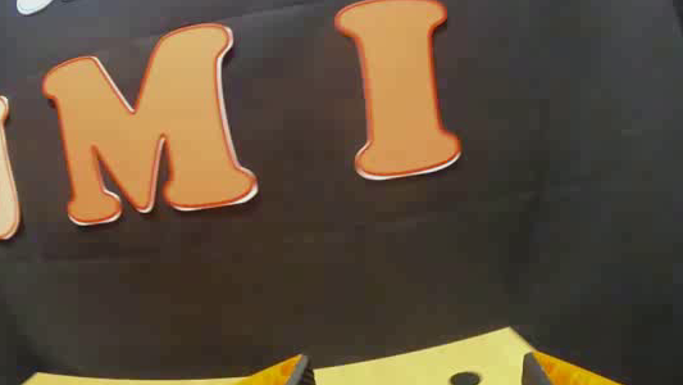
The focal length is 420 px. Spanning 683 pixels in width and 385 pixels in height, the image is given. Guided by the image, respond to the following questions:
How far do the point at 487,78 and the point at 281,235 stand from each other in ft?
1.376

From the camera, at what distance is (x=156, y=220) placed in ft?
2.035

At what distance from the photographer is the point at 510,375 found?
520 mm

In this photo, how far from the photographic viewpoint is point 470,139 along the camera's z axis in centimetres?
60.1

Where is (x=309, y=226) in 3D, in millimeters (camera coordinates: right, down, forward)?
(-50, 59, 628)

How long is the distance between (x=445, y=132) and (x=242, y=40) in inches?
13.52

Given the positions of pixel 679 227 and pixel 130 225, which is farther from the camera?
pixel 130 225

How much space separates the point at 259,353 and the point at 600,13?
88.3 cm

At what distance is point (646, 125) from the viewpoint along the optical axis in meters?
0.490

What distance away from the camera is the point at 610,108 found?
1.744 ft

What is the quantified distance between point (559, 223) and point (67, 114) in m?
0.864

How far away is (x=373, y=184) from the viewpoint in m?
0.614

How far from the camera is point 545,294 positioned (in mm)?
651

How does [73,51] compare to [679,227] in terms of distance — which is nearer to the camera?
[679,227]

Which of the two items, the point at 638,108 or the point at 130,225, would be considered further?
the point at 130,225

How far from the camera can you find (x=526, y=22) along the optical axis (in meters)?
0.558

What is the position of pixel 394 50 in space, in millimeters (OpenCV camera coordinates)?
(72, -235, 567)

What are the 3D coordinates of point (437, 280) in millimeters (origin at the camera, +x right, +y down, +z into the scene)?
(156, 167, 657)

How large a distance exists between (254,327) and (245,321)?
0.020 meters

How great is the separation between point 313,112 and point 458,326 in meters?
0.483

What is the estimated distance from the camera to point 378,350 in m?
0.689
